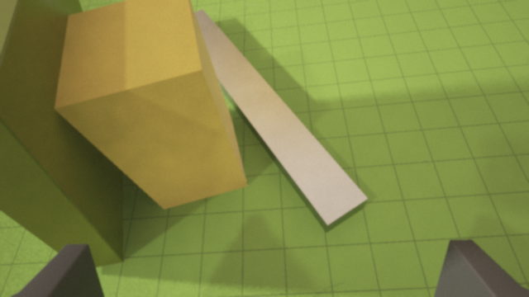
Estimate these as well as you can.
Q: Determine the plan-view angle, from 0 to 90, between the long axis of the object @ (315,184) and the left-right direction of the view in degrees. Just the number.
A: 59
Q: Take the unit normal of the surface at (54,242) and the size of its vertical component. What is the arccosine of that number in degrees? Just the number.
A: 90
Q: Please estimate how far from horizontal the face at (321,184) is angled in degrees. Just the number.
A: 0
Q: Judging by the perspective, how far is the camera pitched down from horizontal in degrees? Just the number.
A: 58
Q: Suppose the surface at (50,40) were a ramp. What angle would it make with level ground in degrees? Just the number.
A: 75
